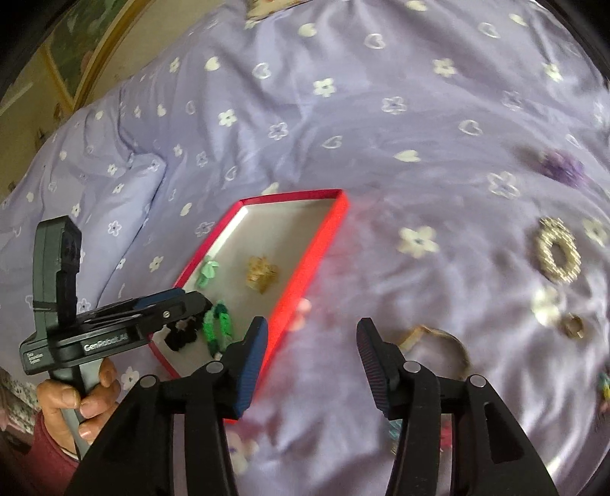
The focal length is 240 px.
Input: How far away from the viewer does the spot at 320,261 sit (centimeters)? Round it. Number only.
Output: 26
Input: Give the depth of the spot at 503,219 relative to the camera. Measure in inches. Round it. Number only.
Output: 7
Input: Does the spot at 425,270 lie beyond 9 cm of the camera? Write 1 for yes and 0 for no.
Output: 1
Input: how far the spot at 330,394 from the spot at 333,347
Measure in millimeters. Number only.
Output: 42
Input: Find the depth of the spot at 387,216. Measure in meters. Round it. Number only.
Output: 0.25
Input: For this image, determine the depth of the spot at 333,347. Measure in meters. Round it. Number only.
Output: 0.19
